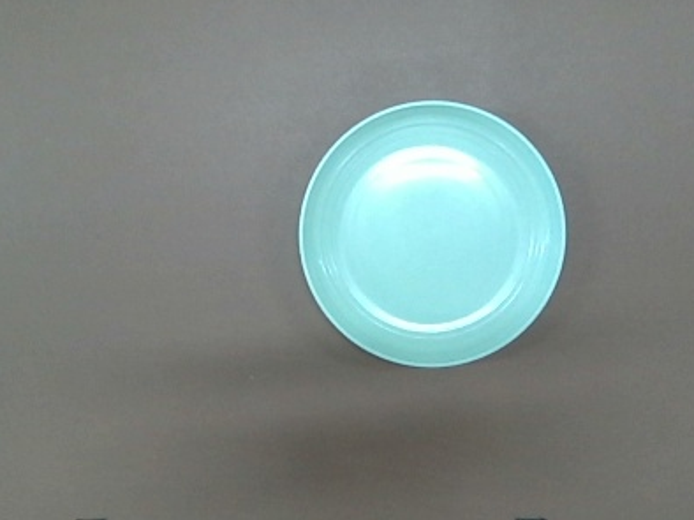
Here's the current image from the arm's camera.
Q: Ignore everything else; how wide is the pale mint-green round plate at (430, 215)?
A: Roughly 197 mm
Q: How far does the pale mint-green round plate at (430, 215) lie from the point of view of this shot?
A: Roughly 525 mm
